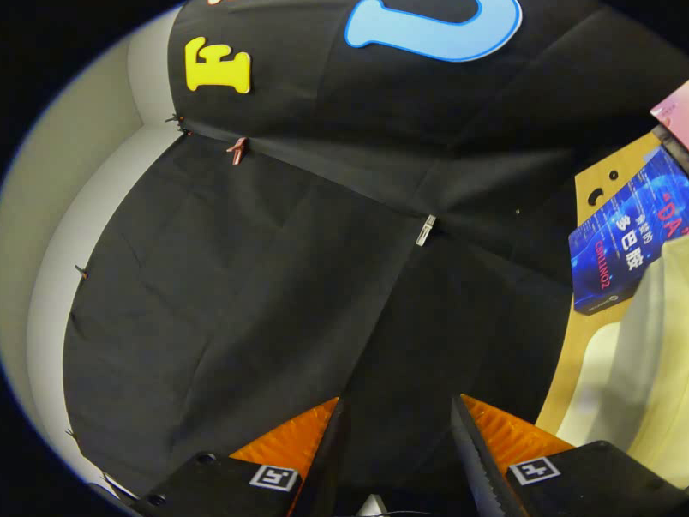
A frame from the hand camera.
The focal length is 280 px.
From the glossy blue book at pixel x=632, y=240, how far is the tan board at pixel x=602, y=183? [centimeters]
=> 28.5 centimeters.
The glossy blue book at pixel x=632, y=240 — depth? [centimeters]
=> 23.3 centimeters.
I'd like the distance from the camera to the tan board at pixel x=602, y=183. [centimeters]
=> 40.1 centimeters.
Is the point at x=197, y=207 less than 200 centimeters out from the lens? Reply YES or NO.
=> YES.
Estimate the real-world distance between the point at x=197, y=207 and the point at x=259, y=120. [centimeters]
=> 38.8 centimeters.
